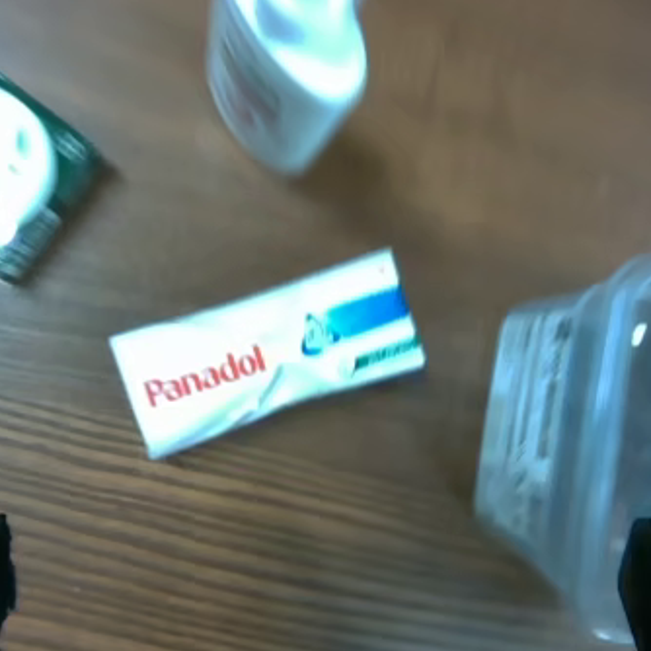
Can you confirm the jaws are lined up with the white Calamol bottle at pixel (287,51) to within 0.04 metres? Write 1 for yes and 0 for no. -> 0
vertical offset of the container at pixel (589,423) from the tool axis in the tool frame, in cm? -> Down by 5.0 centimetres
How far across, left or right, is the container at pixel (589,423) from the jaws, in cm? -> Right by 8.8 centimetres
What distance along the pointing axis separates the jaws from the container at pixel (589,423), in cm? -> 10.3 centimetres
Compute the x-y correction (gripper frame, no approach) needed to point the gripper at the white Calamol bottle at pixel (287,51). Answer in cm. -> Left by 1.1 centimetres; up by 6.2 centimetres
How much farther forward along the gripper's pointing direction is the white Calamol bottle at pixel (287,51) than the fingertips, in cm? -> 13.8 centimetres
